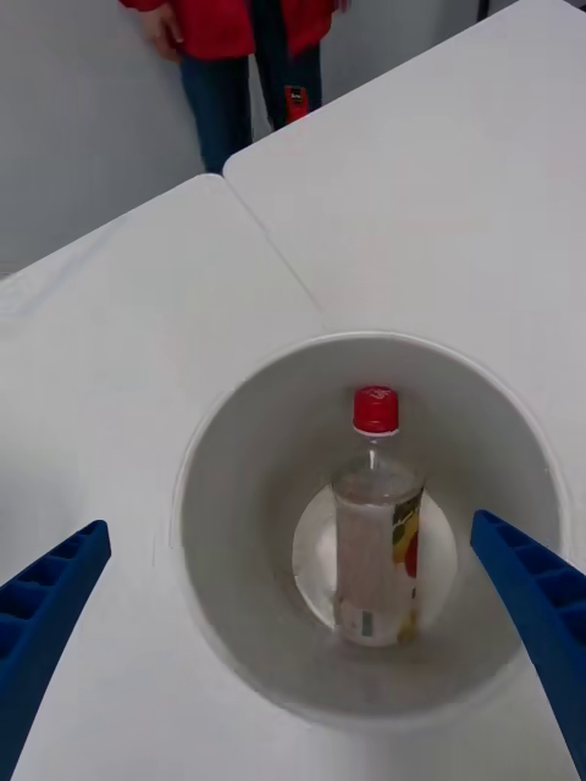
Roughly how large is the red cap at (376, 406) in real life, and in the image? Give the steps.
Real size ≈ 3.2 cm
Edges: (376, 386), (376, 433)
Size in pixels = 433 − 386 = 47 px
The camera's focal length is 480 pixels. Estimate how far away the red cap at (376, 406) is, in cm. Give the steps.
Distance = focal length × real size / size in pixels = 480 × 3.2 / 47 = 32.7 cm
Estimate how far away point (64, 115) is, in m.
1.136
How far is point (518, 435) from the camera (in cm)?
26.0
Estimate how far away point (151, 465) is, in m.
0.536
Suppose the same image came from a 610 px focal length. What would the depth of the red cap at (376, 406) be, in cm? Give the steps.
Distance = focal length × real size / size in pixels = 610 × 3.2 / 47 = 41.5 cm
